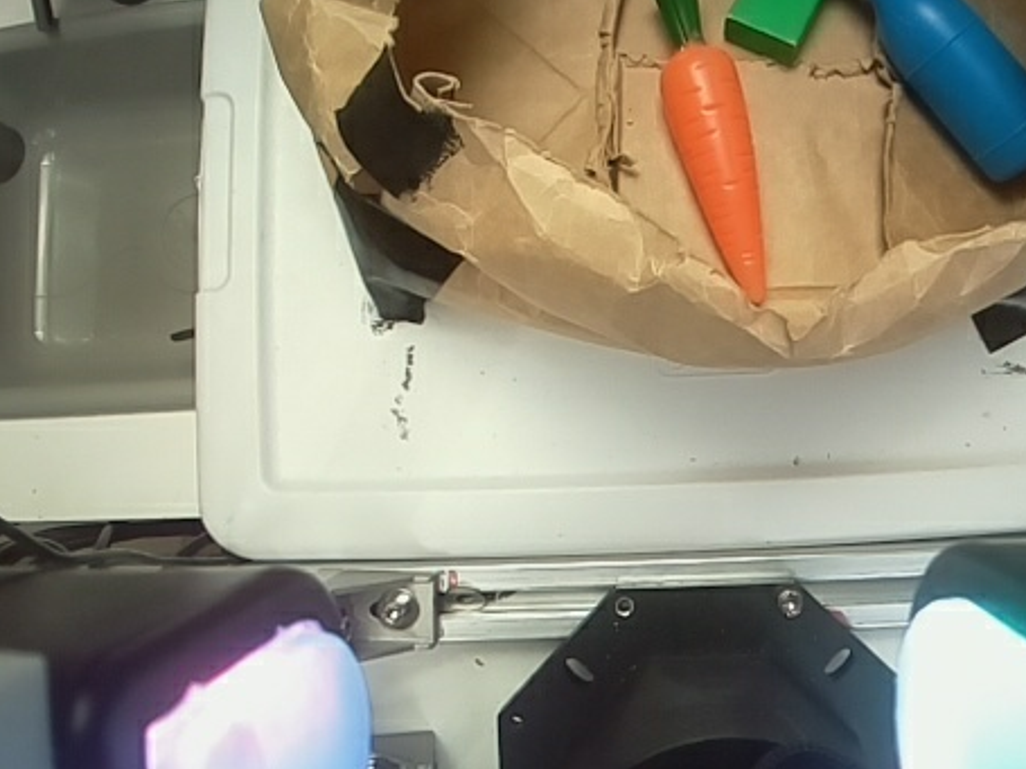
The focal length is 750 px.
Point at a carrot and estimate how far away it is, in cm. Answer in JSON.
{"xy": [718, 156], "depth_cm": 27.2}
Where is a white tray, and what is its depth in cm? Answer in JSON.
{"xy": [713, 454], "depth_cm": 28.5}
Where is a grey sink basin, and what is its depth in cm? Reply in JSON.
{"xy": [57, 251], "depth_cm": 35.6}
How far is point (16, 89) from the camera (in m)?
0.354
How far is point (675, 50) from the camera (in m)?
0.290
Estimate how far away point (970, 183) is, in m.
0.280
